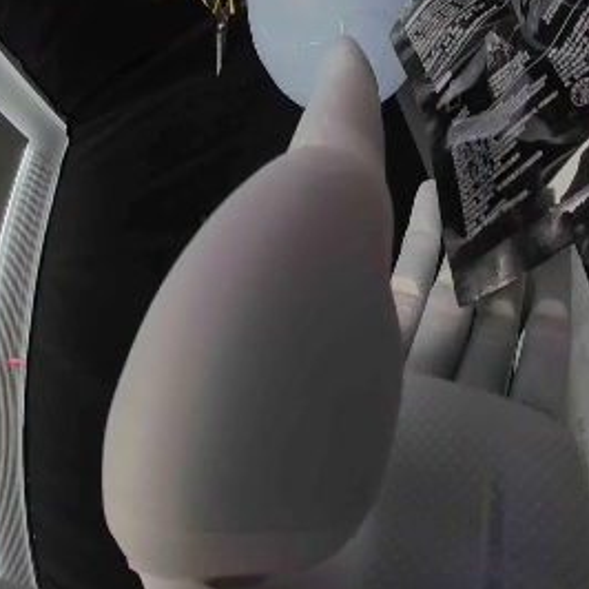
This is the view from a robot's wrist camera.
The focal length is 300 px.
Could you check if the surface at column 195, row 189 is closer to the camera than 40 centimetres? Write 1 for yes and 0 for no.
0

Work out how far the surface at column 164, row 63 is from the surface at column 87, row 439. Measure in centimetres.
126.7

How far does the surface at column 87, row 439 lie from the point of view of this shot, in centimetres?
85.9

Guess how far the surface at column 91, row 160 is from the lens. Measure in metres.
1.187

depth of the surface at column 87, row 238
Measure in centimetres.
106.6

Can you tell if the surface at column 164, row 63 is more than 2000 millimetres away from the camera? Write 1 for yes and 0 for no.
0

